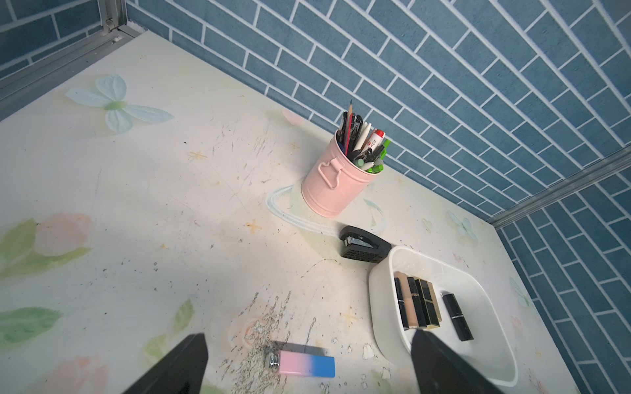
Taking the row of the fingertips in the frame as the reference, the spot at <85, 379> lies below it.
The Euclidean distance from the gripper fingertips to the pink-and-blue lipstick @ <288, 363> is 18.0 centimeters.
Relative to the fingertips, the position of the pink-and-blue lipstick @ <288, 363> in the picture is lower.
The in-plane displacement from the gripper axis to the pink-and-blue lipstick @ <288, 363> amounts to 2.2 centimeters to the left and 15.8 centimeters down.
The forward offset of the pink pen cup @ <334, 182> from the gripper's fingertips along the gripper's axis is 26.3 centimeters.
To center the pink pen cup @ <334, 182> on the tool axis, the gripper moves 4.0 centimeters to the right and 3.1 centimeters down.
